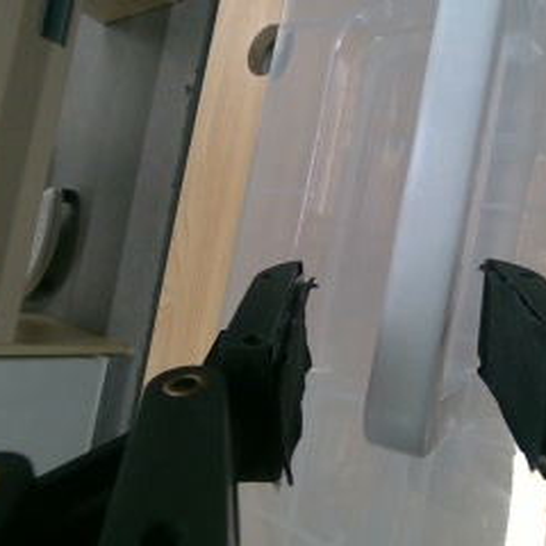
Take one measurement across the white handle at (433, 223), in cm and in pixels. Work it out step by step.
Actual size ≈ 1.3 cm
Opposite edges: (398, 218), (466, 229)
Size in pixels = sqrt((466 - 398)^2 + (229 - 218)^2) = 69 px
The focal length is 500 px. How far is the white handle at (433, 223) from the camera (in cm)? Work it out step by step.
Depth = focal length * actual size / size in pixels = 500 * 1.3 / 69 = 9.4 cm
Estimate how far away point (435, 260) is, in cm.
9.2
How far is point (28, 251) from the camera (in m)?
1.250
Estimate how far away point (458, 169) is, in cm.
9.2
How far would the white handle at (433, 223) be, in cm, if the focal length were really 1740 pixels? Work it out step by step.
Depth = focal length * actual size / size in pixels = 1740 * 1.3 / 69 = 32.8 cm
